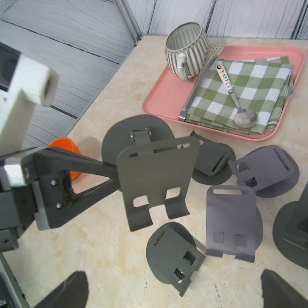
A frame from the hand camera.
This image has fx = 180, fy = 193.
The along-axis distance from the fingertips to the phone stand located at x=157, y=173 works out to 88 mm.
To face the phone stand located at x=157, y=173 head-on, the hand should translate 17 mm to the left and 11 mm up.
